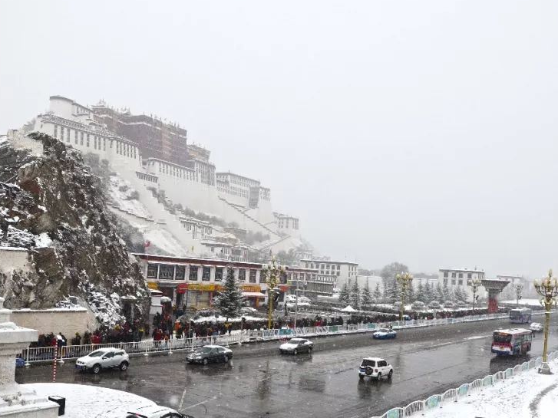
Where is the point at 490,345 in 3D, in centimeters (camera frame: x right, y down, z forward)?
(1863, 1203, 4729)

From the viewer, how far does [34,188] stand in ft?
129

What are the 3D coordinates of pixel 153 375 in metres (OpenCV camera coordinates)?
(-6.05, 8.03, 26.26)

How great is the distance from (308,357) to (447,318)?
4151cm

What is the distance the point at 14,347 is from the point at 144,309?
1067 inches

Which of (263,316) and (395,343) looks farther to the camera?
(263,316)

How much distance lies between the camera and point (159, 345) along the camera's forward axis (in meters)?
34.2

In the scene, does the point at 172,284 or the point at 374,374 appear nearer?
the point at 374,374

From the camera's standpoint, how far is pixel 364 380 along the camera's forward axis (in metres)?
28.4

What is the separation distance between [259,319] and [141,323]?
48.0ft

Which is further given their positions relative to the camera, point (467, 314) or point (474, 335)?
point (467, 314)

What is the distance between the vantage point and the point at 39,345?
96.3 feet

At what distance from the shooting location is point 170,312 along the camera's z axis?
162 ft

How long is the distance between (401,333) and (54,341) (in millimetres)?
35653

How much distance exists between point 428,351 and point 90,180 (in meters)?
31.1

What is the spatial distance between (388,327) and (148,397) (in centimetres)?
3642

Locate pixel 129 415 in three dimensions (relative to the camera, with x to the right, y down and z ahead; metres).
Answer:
(-4.26, 5.90, 15.54)

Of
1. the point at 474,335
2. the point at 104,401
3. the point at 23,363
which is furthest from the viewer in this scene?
the point at 474,335

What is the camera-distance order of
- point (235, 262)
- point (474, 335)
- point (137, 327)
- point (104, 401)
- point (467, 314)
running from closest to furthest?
point (104, 401) < point (137, 327) < point (474, 335) < point (235, 262) < point (467, 314)

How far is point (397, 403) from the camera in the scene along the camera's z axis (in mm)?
23790

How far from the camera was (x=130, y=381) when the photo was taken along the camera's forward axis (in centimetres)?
2449

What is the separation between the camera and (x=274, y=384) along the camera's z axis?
85.9ft

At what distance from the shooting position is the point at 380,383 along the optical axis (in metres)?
28.0
